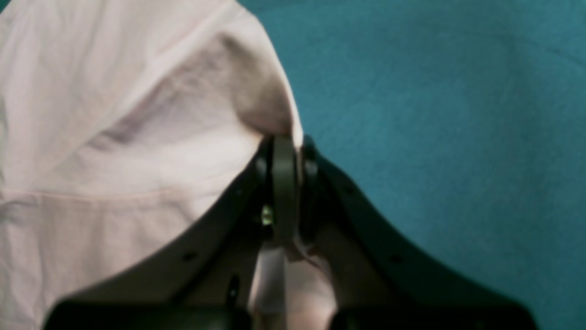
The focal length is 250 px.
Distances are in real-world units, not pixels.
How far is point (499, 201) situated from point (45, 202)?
0.771 ft

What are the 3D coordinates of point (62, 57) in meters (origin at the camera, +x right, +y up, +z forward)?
(-0.146, 0.068, 0.156)

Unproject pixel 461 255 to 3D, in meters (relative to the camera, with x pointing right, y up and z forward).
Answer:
(0.071, -0.038, 0.105)

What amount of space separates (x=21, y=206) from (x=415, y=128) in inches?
8.88

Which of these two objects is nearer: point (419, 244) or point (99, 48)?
point (419, 244)

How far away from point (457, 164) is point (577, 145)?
0.04 m

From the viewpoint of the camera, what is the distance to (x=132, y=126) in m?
0.13

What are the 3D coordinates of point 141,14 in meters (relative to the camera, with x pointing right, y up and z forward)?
(-0.089, 0.088, 0.146)

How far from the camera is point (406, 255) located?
2.26 inches

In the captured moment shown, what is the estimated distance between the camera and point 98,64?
0.15m

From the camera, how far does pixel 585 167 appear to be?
9.8 cm

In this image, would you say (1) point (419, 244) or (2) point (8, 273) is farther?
(2) point (8, 273)

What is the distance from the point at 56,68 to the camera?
0.513 ft

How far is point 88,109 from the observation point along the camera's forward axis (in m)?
0.15

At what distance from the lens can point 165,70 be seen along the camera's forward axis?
4.79 inches

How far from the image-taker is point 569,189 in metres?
0.10

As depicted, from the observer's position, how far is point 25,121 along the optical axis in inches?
6.21

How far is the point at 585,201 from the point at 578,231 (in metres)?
0.01

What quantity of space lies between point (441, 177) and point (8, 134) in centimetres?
25.5
